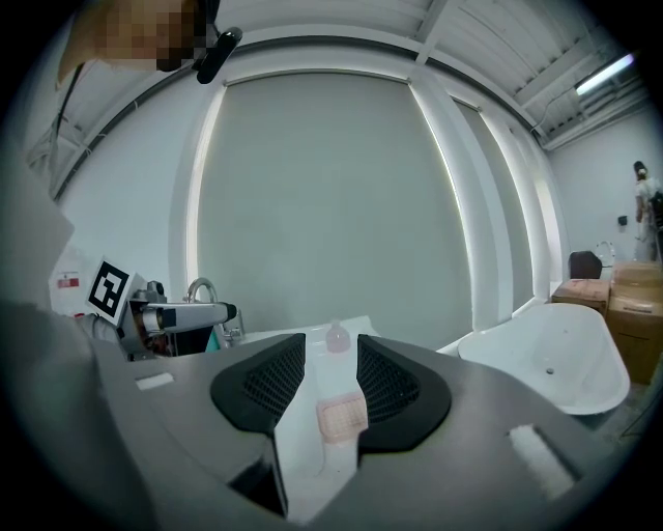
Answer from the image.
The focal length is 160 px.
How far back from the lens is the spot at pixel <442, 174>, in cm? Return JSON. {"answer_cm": 78.6}
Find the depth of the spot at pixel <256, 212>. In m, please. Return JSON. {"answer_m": 0.656}
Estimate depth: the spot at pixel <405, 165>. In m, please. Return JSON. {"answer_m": 0.756}
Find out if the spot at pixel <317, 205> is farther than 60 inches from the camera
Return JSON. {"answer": false}
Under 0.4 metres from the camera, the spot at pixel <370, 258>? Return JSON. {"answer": false}
